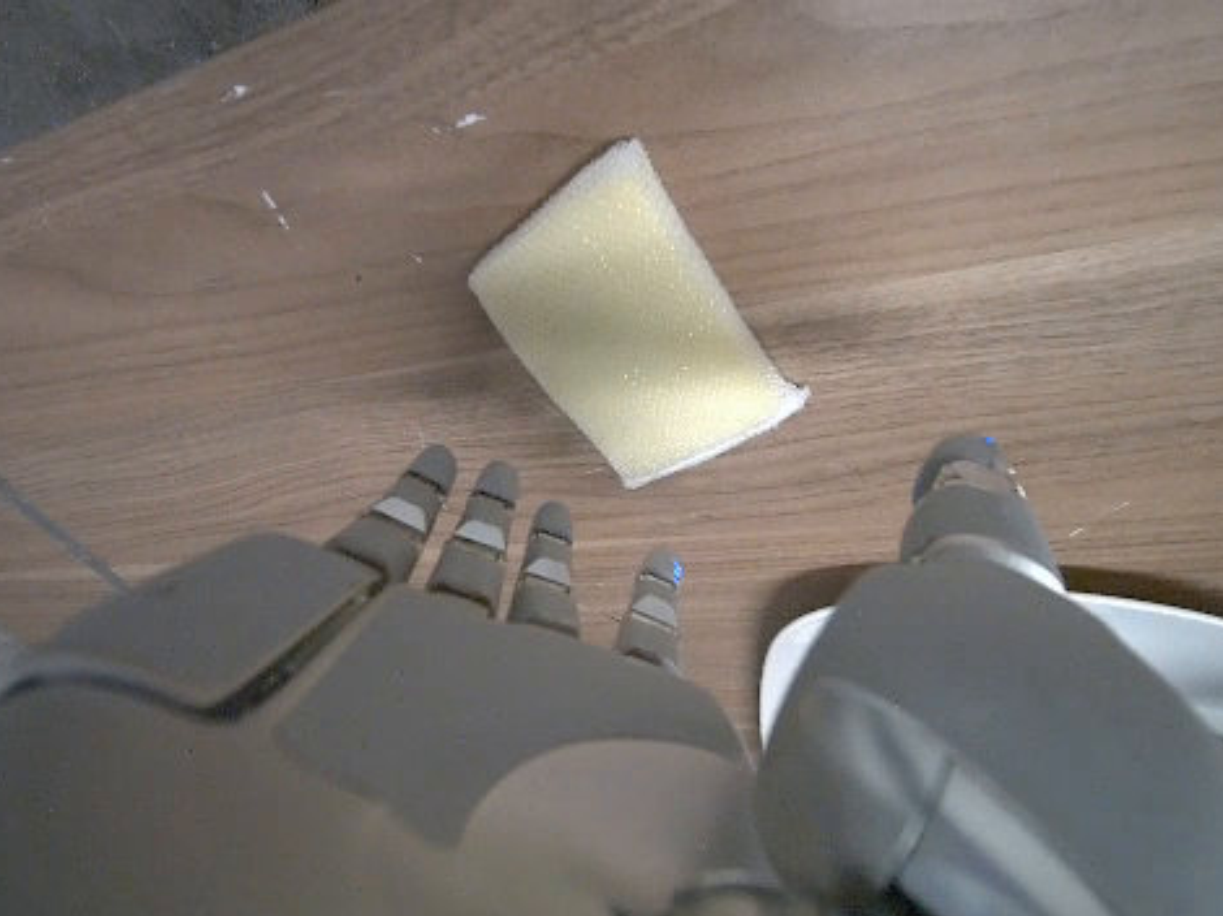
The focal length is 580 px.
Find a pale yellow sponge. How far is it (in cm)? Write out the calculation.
Position in the image: (599, 290)
Edge pixels: (547, 203), (714, 455)
Span in the image = √((714 - 547)² + (455 - 203)²) = 302 px
Real span ≈ 10.4 cm
Distance from the camera = focal length × real span / span in the image = 580 × 10.4 / 302 = 20.0 cm
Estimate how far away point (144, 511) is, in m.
0.356
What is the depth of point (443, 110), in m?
0.176
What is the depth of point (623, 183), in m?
0.175
